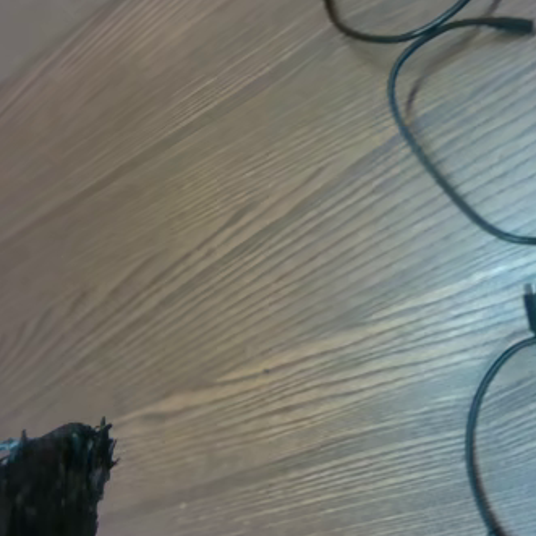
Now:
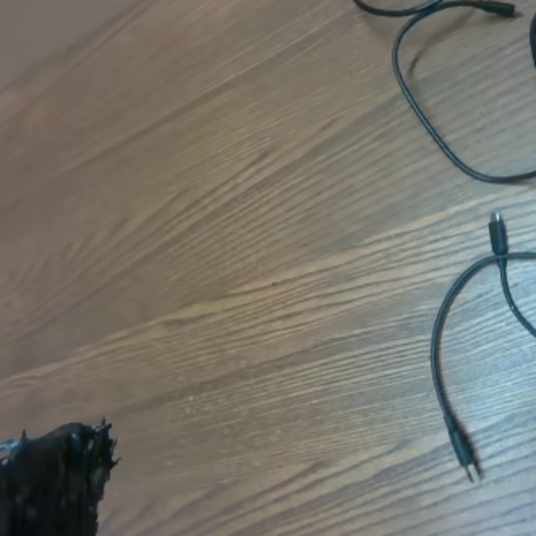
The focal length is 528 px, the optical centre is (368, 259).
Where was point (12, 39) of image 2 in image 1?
out of view
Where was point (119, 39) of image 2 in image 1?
[55, 74]
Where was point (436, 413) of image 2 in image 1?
[477, 525]
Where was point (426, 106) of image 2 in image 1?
[432, 149]
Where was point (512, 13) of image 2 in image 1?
[530, 30]
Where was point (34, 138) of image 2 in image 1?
out of view
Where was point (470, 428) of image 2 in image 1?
out of view
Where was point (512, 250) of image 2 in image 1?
out of view
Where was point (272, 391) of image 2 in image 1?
[278, 497]
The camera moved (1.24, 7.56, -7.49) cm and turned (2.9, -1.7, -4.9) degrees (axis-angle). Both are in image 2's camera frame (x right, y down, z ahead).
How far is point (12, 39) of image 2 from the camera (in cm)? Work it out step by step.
In image 1: out of view, so can't triangulate
Depth by eye ≈ 61.6 cm
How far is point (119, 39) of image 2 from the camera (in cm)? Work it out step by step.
In image 1: (55, 74)
Lens distortion: small
Without the rotation = (55, 74) rotated by (-2.9, 1.7, 4.9) degrees = (96, 82)
Shift in y = 82 - 39 = 43 px
Pixels from centre = 82 - 259 = -177 px
Depth = (focal length * move down - pixels from centre * move ahead) / shift = (528 * 7.56 - (-177) * (-7.49)) / 43 = (3991.68 - 1325.73) / 43 = 2665.95 / 43 = 62.0 cm
